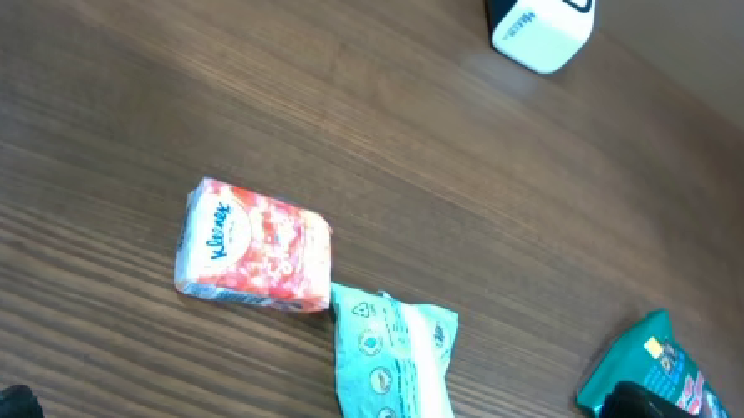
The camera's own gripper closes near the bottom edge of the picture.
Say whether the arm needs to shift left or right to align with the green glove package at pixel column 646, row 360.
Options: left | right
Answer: right
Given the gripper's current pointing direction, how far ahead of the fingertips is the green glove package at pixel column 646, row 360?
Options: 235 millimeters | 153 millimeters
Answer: 235 millimeters
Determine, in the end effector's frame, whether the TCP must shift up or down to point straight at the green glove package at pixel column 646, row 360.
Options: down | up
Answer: down
